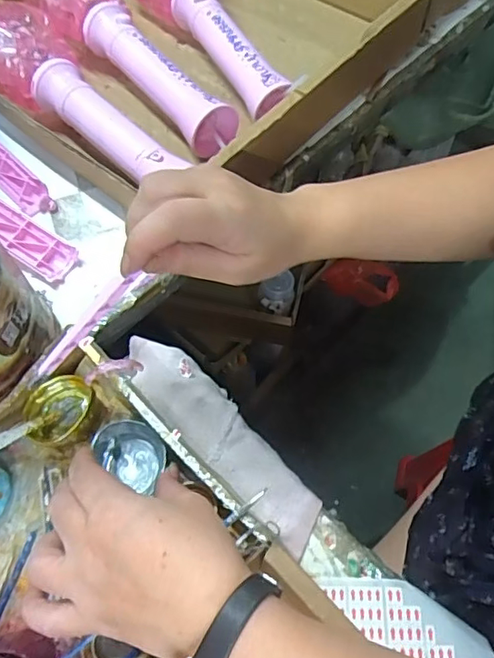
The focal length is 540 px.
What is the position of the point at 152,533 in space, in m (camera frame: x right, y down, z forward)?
(-0.045, 0.098, 0.261)

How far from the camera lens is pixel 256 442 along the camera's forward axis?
1.227 feet

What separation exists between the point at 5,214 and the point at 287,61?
0.319m

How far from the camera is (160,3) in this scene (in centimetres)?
55.4

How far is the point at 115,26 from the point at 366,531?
0.884 m

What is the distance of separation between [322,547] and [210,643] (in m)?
0.124

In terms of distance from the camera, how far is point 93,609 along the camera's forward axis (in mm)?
270

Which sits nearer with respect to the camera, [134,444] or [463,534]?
[134,444]

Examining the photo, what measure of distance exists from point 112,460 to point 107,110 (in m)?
0.299

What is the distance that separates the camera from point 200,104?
1.509 feet

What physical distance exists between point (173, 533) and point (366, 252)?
0.218 meters

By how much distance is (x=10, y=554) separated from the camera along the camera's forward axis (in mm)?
343

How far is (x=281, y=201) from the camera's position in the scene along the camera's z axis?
337 millimetres

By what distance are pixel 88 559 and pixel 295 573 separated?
10.6 centimetres

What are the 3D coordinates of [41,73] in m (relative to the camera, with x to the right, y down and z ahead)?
(-0.180, -0.224, 0.481)

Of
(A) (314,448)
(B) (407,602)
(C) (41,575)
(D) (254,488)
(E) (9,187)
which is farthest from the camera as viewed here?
(A) (314,448)

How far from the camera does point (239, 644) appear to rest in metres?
0.229

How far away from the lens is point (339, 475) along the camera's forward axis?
105.3 centimetres

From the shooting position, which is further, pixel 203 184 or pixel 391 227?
pixel 391 227

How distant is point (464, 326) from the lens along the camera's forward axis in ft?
3.812

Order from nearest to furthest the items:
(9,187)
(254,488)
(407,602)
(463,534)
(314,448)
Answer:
(407,602), (254,488), (463,534), (9,187), (314,448)

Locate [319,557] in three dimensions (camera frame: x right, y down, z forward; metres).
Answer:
(0.046, 0.145, 0.339)

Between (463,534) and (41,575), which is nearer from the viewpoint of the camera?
(41,575)
